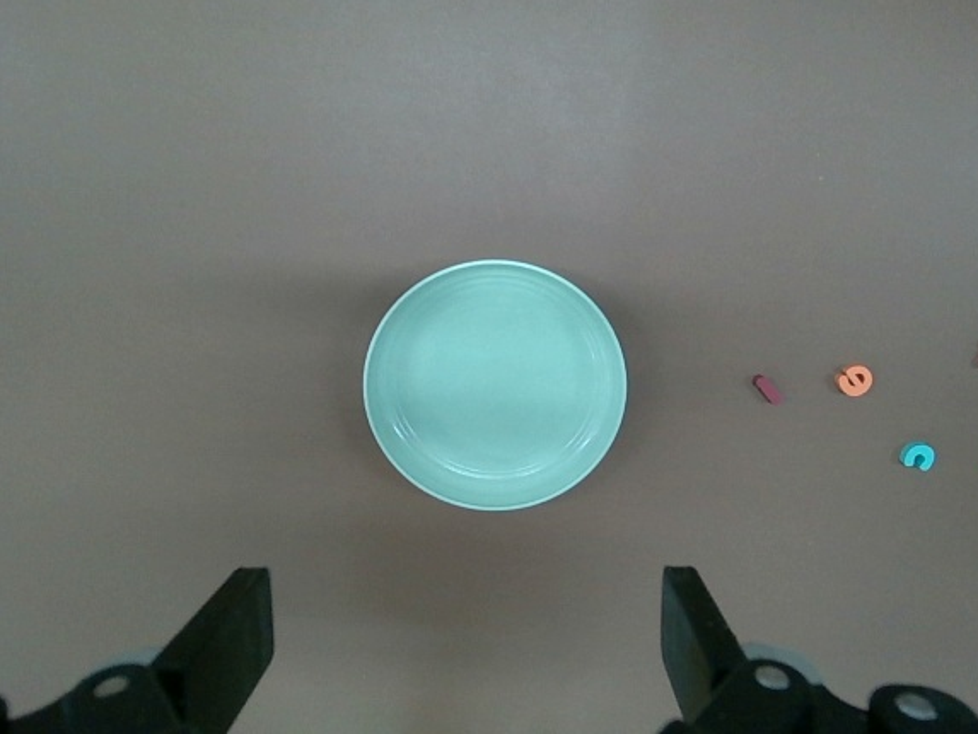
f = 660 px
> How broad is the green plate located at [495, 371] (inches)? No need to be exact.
8
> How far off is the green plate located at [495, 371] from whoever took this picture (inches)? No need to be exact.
20
